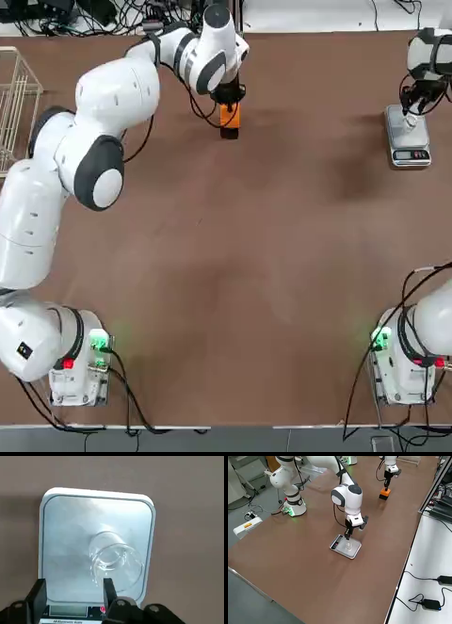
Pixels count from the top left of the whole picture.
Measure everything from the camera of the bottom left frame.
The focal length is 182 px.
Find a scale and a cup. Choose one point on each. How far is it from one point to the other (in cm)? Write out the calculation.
Scale: pixel (75, 516), depth ≈ 22.3 cm
Cup: pixel (116, 560), depth ≈ 23.8 cm
Gap in the image plane ≈ 7.7 cm
Depth gap = 23.8 - 22.3 = 1.5 cm
Distance = √(gap in the image plane² + depth gap²) = √(7.7² + 1.5²) = 7.8 cm
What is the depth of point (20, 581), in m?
0.264
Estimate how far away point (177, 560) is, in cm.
27.4
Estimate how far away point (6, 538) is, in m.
0.253
